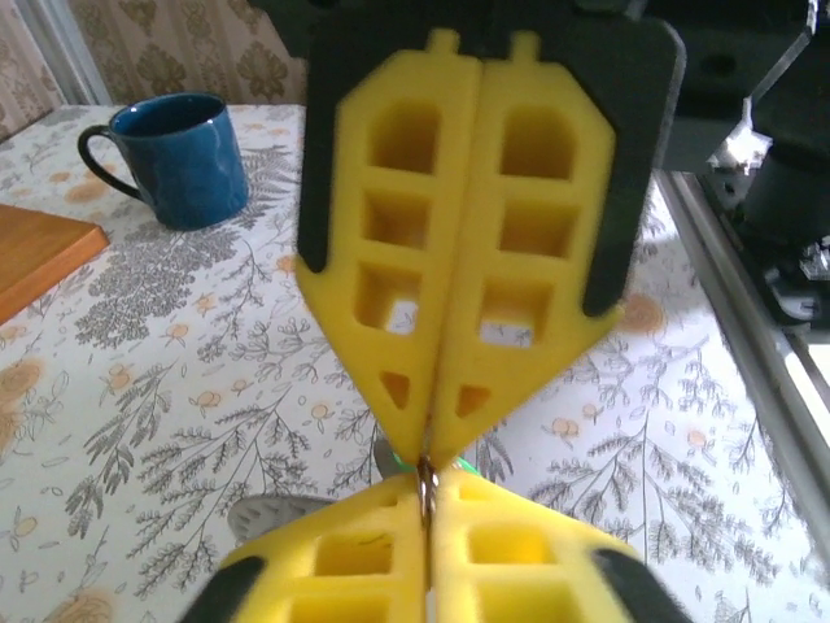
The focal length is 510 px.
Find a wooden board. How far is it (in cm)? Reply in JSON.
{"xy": [44, 247], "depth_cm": 38.4}
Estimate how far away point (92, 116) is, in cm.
62.1
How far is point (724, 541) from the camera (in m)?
0.223
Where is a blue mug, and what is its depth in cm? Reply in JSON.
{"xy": [177, 143], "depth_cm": 36.7}
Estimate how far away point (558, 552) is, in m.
0.064
